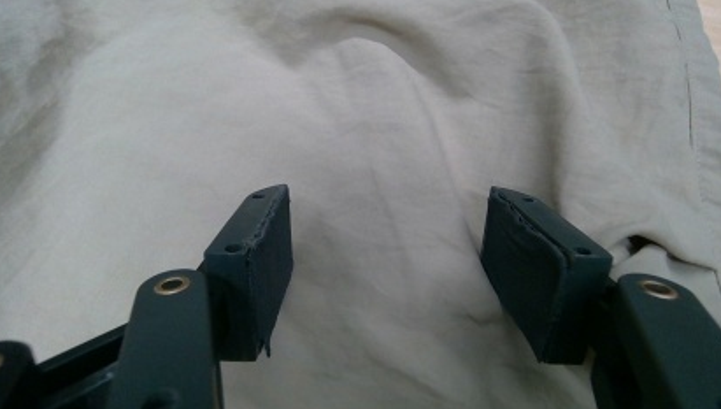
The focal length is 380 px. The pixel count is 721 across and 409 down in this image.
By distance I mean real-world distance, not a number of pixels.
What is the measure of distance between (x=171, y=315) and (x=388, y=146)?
103 millimetres

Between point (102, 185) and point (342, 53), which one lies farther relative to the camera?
point (342, 53)

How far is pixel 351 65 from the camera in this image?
0.167m

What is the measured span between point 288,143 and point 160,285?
0.097 metres

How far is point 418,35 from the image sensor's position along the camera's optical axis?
0.165m

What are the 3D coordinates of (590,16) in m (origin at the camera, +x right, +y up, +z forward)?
(0.100, 0.082, 0.166)

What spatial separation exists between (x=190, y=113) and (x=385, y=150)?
8.7 centimetres

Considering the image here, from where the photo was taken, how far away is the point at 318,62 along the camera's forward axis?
0.171 metres

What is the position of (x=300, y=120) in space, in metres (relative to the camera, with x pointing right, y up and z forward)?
(-0.025, 0.036, 0.161)

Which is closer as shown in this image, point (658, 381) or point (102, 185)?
point (658, 381)

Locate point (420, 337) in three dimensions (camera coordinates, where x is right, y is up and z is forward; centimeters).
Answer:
(1.7, -3.9, 11.1)

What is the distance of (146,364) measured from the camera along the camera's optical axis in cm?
5.1

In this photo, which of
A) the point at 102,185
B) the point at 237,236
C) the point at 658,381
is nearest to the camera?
the point at 658,381

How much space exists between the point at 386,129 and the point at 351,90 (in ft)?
0.090

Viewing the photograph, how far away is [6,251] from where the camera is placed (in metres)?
0.131

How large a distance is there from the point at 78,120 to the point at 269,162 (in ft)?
0.282

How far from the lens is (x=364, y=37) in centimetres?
16.9

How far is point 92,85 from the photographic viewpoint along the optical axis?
0.540ft

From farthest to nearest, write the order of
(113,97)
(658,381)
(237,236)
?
(113,97) > (237,236) > (658,381)

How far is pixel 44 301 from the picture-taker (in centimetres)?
11.9

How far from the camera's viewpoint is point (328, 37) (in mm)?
171

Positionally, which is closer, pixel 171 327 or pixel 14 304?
pixel 171 327

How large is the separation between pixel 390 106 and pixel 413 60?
0.028m
